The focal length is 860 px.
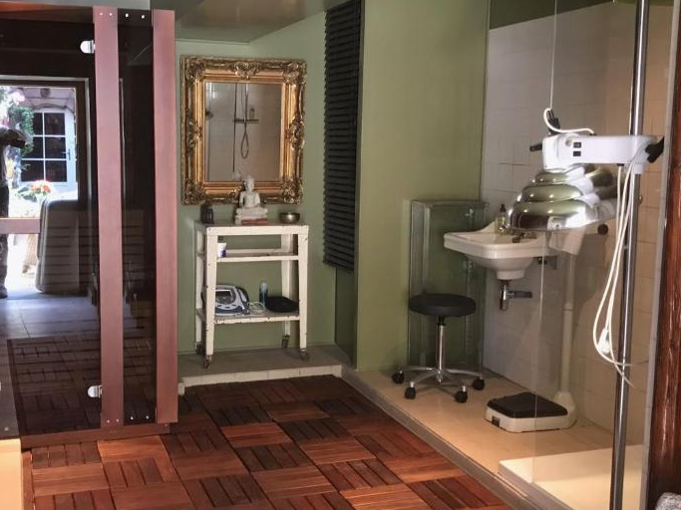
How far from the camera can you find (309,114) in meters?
5.85

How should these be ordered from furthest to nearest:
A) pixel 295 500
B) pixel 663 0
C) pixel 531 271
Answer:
pixel 531 271 > pixel 295 500 > pixel 663 0

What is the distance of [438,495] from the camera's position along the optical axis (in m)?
3.83

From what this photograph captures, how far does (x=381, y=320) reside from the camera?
5467 millimetres

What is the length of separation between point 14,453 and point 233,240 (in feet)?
7.20

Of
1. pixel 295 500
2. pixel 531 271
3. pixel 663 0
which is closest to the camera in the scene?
pixel 663 0

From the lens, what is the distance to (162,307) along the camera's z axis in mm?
4367

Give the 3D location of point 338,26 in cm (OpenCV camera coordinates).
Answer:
(-1, -146, 552)

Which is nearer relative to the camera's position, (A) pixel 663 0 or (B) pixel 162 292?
(A) pixel 663 0

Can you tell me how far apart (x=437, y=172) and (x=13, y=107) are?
2622 mm

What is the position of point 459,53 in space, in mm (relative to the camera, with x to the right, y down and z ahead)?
(740, -1264, 5454)

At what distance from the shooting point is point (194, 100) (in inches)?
220

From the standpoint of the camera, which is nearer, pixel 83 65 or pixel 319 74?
pixel 83 65

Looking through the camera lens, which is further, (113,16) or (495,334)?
(495,334)

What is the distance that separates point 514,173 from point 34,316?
2886 mm

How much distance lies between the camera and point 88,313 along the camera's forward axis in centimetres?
426

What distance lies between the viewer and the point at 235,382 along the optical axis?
5.39 meters

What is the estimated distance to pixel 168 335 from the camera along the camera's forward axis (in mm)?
4411

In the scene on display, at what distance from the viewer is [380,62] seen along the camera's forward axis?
526cm

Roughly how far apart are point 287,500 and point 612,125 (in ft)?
6.70

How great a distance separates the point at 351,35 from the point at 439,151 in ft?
2.98

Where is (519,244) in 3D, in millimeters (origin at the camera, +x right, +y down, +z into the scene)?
(959, -56, 4681)

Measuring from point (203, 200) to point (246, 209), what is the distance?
32 centimetres
